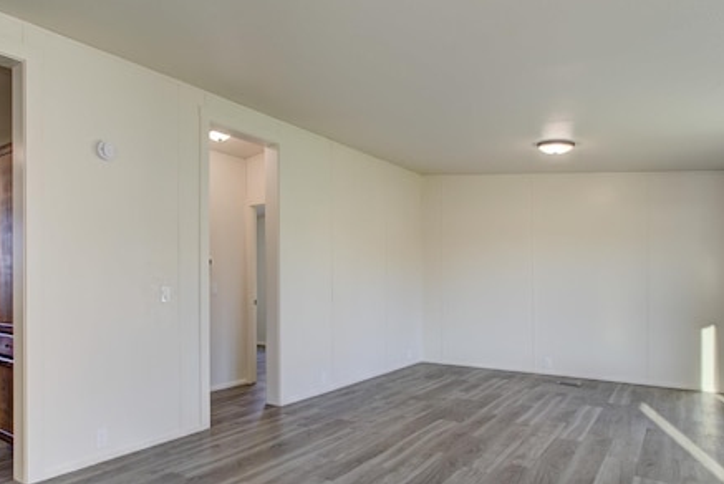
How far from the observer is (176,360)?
12.8 feet

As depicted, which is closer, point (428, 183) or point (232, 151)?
point (232, 151)

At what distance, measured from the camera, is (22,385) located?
292cm

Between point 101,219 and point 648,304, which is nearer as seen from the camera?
point 101,219

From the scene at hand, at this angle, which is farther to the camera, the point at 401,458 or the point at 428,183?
the point at 428,183

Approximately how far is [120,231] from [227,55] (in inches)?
55.4

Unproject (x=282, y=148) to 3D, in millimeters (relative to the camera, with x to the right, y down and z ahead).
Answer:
(-796, -905, 5161)

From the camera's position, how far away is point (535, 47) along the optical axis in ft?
11.3

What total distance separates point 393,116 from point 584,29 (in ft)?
6.56

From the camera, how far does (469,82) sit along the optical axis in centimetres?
405

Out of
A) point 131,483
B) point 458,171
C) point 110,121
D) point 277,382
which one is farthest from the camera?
point 458,171

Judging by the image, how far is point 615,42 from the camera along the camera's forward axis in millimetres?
3391

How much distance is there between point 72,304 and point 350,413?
271cm

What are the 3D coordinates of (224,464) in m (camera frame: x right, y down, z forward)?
(-0.94, 1.52, 3.39)

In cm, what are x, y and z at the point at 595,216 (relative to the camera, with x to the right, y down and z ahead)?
(298, -30, 717)

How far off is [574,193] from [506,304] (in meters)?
1.71

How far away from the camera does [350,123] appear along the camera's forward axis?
5217mm

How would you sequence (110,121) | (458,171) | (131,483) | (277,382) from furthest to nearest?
(458,171), (277,382), (110,121), (131,483)

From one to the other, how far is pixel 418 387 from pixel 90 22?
4838 millimetres

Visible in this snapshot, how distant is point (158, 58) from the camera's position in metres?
3.62

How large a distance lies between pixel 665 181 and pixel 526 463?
185 inches

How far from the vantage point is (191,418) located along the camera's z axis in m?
4.01

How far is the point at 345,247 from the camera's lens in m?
6.13
